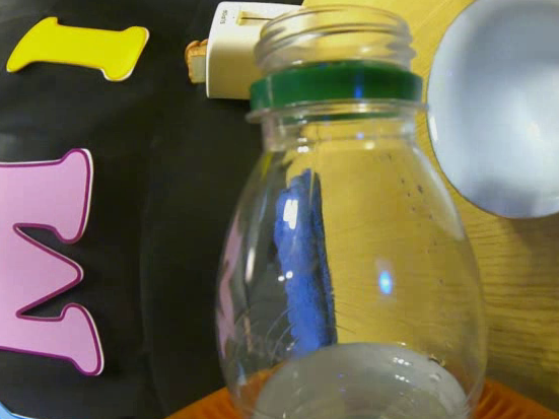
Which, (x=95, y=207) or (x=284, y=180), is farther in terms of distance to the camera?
(x=95, y=207)

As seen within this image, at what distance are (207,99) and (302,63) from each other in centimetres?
56.3

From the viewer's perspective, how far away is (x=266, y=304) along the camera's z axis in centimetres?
7.2

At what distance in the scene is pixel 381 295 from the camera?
65 millimetres

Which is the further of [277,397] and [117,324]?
[117,324]

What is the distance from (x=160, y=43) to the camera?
0.559 metres

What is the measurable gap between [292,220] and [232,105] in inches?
23.10

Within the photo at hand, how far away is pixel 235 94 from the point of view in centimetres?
56.7

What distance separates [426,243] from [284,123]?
47 mm

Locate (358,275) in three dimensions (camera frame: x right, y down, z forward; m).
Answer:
(0.016, 0.016, 0.066)

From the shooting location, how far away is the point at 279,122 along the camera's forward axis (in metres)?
0.079

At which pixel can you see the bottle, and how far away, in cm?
(349,254), 6.7 cm

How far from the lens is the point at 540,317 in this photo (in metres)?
0.111

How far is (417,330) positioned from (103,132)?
56.9 cm

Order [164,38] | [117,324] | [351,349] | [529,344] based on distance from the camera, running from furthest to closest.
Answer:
[164,38] > [117,324] > [529,344] > [351,349]

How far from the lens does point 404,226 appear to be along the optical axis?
0.225ft

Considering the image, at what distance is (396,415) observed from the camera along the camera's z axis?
0.061 metres

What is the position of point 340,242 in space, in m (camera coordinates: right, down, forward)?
(0.013, 0.008, 0.068)

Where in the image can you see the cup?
(537, 96)
